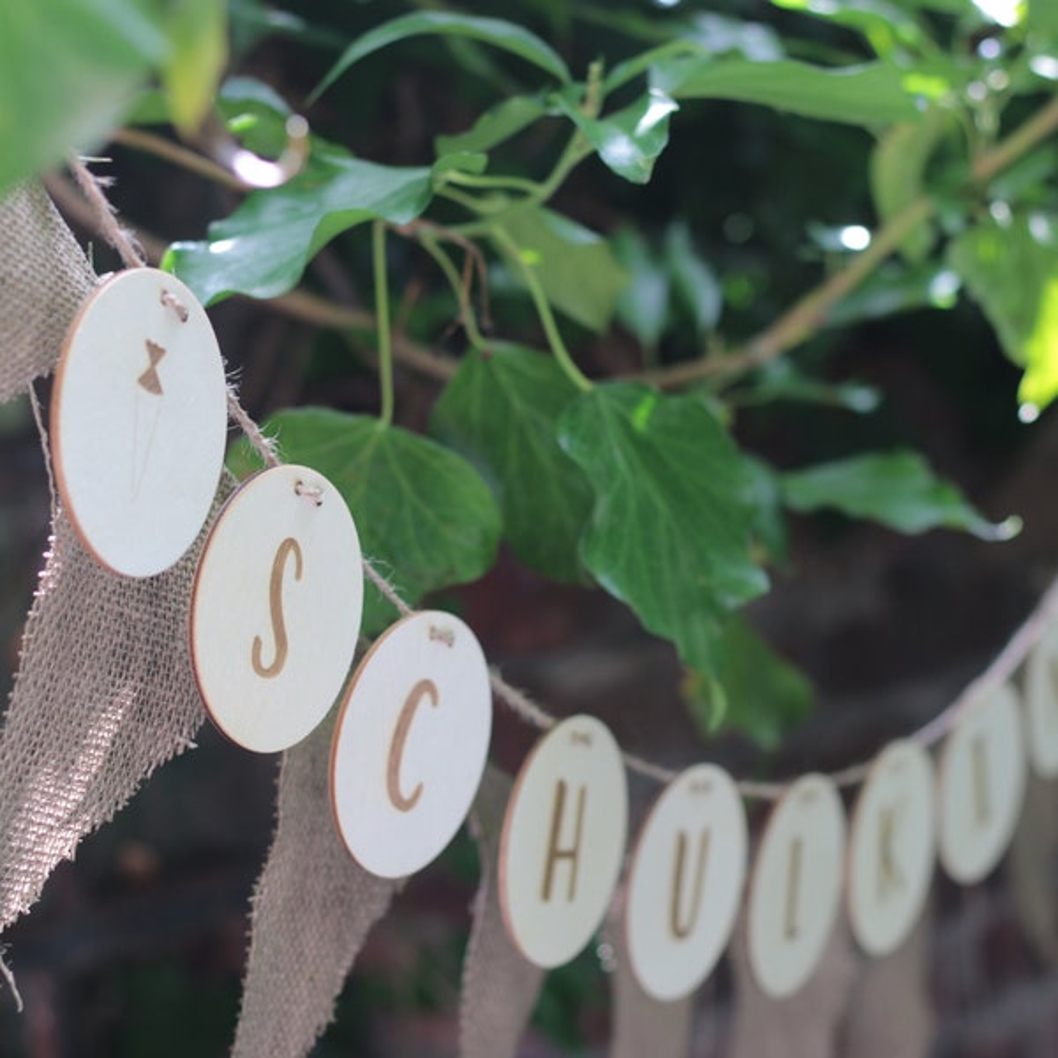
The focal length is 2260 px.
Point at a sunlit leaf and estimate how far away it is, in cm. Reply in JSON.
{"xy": [297, 223], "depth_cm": 70.8}
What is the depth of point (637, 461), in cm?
77.7
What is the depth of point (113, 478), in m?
0.601
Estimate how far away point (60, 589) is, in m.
0.644
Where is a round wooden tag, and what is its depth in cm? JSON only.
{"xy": [140, 420], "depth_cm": 60.9}
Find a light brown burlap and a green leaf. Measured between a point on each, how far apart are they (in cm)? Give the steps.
Light brown burlap: at (304, 914), depth ≈ 72.7 cm
Green leaf: at (665, 514), depth ≈ 77.5 cm
Gap in the image plane ≈ 17.6 cm
Depth gap = 77.5 - 72.7 = 4.8 cm
Total distance = sqrt(gap in the image plane^2 + depth gap^2) = sqrt(17.6^2 + 4.8^2) = 18.2 cm
